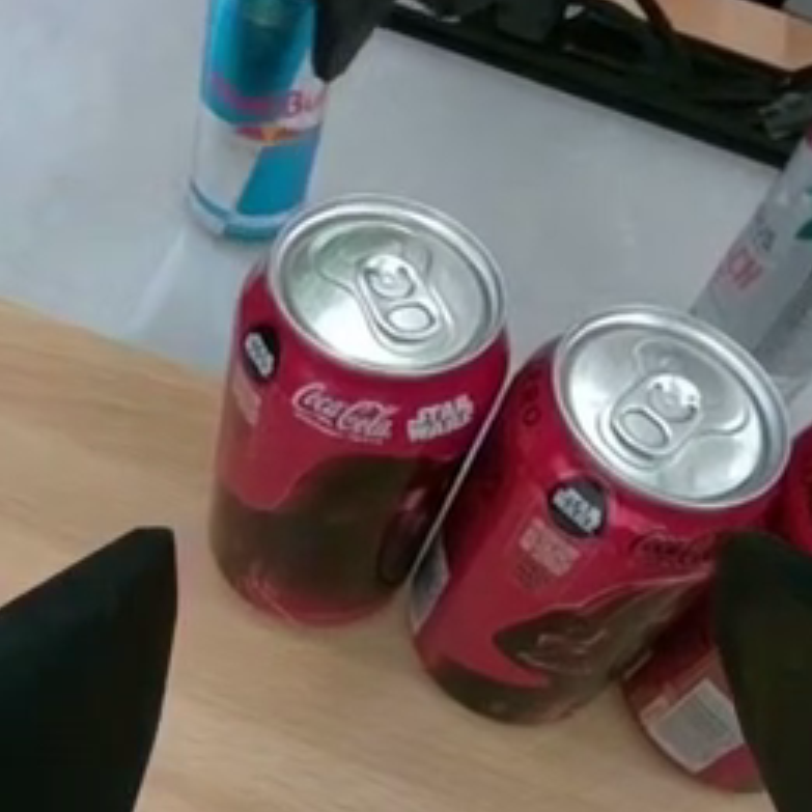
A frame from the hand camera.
The red can at (362, 399): how wide? No need to be exact. Don't use digits.
Six centimetres
